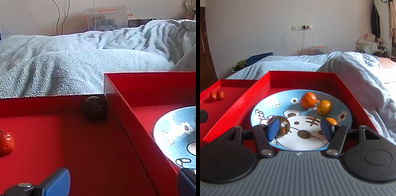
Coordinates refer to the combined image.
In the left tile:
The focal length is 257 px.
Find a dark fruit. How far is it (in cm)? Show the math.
Pixel: (94, 107)
Opposite edges: (81, 108), (107, 108)
Span in the image = 107 - 81 = 26 px
Physical span ≈ 4.0 cm
Distance = focal length · physical span / span in the image = 257 · 4.0 / 26 = 39.5 cm
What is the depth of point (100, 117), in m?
0.399
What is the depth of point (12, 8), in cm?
174.7
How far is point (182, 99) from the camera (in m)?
0.475
